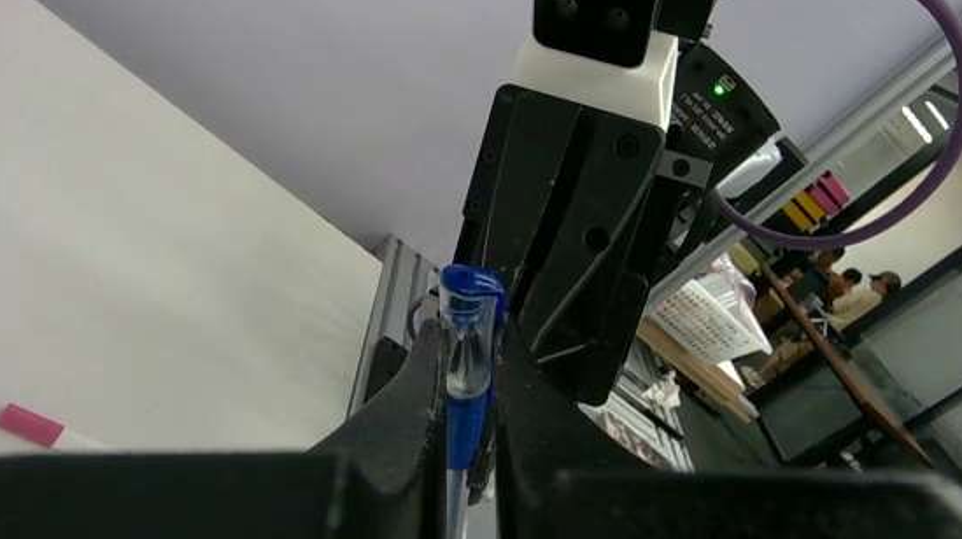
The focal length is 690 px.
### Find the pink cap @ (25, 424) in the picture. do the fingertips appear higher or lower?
Higher

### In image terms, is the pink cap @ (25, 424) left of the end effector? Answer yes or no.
Yes

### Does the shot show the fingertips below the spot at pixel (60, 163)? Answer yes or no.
Yes

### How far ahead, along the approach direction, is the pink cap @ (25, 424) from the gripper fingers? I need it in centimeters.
8.0 centimeters

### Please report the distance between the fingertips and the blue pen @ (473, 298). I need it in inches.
0.8 inches

